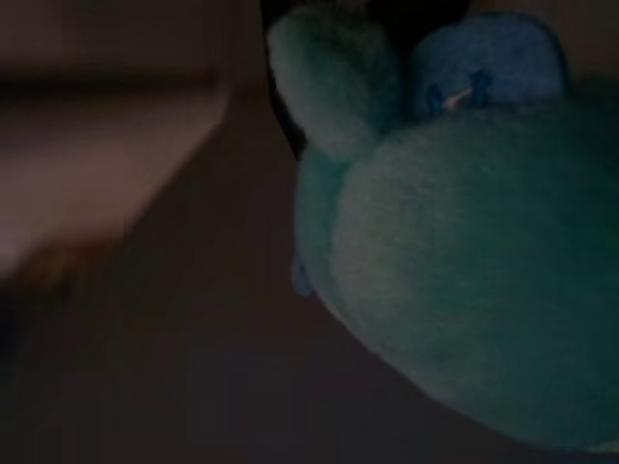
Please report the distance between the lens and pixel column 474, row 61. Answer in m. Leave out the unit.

0.064

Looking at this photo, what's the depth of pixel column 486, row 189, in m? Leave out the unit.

0.060

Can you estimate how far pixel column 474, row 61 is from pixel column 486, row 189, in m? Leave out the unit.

0.022

